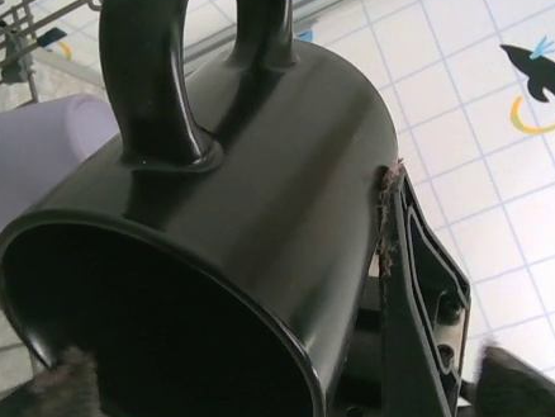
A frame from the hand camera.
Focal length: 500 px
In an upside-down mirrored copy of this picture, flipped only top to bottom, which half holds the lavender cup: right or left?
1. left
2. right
1
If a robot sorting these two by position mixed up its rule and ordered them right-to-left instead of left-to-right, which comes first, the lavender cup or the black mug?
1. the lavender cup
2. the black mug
2
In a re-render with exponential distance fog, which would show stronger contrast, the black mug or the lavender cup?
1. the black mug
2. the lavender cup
1
